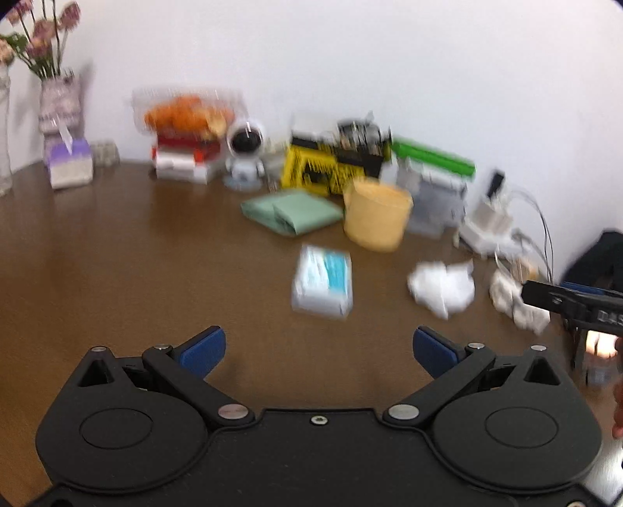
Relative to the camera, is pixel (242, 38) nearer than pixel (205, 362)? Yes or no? No.
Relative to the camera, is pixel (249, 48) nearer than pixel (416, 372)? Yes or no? No.
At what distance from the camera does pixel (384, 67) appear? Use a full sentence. The range from the camera to pixel (384, 67) is 50.6 centimeters.
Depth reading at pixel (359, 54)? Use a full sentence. The distance between the lens and pixel (359, 54) is 49.2 centimeters.
